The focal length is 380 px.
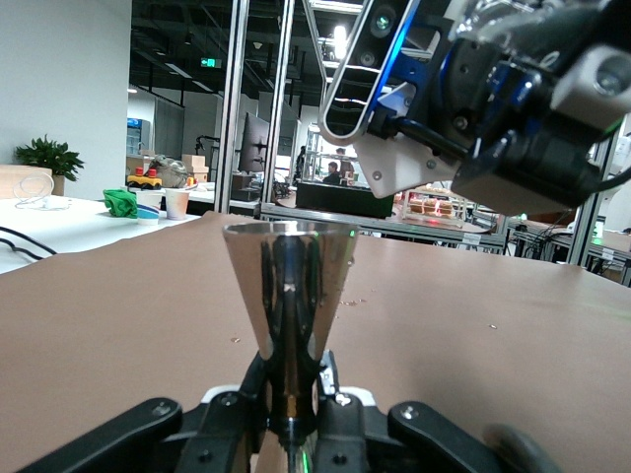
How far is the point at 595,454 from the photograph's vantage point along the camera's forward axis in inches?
11.61

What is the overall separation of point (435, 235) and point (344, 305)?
1.405 m

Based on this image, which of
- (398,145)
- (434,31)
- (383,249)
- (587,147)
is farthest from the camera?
(383,249)

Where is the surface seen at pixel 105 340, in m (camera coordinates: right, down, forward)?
(-0.207, 0.097, 0.369)

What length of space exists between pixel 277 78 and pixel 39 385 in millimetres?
1731

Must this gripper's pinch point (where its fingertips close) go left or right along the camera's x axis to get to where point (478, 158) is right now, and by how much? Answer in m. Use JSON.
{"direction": "right", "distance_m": 0.088}

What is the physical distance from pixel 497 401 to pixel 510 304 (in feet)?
1.240

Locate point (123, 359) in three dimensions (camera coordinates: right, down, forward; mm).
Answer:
(-174, 106, 339)

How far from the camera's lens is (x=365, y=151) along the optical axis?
24.0cm

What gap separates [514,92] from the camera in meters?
0.168

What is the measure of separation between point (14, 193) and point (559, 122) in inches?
53.52

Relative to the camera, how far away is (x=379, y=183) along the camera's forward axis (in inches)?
9.70

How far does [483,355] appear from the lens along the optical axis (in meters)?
0.450

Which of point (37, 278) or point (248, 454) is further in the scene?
point (37, 278)

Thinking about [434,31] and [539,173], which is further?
[434,31]

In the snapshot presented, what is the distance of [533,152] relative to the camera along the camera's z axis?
0.520 feet

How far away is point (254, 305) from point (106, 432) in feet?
0.166

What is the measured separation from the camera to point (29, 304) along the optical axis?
42.5 centimetres

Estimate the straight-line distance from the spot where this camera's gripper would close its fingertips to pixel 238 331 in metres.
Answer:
0.277

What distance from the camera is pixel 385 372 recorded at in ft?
1.244

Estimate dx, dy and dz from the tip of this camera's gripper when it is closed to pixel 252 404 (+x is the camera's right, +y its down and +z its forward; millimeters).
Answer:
(-11, -10, -42)

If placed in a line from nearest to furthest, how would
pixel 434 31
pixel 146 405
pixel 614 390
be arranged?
pixel 146 405 → pixel 434 31 → pixel 614 390

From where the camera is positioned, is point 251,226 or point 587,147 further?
point 587,147

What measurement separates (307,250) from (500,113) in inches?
5.02

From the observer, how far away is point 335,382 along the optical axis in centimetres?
13.4

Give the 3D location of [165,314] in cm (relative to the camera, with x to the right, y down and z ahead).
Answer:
(-18.0, 8.7, 44.7)

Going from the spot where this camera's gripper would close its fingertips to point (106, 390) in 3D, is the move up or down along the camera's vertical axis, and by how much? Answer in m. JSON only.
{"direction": "down", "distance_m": 0.054}
